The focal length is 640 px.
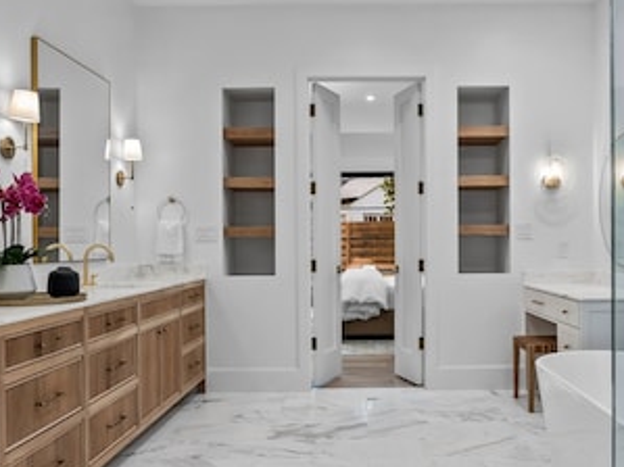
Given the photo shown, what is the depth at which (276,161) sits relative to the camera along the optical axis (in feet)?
16.1

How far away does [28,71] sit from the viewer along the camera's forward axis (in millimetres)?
3538

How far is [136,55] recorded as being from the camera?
199 inches

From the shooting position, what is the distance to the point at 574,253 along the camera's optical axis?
188 inches

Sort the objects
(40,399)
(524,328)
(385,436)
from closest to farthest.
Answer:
(40,399) → (385,436) → (524,328)

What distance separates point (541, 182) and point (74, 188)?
3.26 metres

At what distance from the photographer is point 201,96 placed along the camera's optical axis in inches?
198

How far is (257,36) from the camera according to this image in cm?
499

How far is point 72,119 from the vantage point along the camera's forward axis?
12.9 feet

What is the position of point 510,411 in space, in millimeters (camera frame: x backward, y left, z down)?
(-4119, -1313, 1180)

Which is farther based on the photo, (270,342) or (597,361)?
(270,342)

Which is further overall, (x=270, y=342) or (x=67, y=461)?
(x=270, y=342)

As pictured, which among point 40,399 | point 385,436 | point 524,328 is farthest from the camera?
point 524,328

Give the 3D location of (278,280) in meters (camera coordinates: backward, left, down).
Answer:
(-4.92, 0.24, 0.36)

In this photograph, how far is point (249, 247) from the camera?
5.19 m

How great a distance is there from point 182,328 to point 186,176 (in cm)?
127

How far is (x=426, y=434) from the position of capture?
368 cm

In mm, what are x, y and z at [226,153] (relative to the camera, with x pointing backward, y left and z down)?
(-5180, 659, -629)

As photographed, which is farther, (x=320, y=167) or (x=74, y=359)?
(x=320, y=167)

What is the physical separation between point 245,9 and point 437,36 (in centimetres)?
147

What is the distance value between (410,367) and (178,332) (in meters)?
1.89

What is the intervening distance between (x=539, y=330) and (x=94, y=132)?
11.1 feet

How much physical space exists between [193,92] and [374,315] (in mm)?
3347
